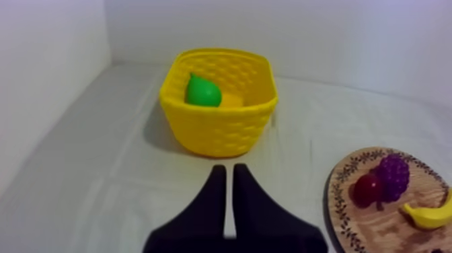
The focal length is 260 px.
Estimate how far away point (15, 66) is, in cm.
36.1
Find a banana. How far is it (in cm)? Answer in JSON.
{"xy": [430, 214], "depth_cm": 32.4}
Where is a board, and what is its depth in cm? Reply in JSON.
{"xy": [363, 221], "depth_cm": 35.7}
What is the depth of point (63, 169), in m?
0.410
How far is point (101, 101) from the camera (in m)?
0.584
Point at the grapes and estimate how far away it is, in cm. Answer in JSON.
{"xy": [393, 176], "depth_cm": 37.0}
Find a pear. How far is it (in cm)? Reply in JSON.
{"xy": [202, 91], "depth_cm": 51.9}
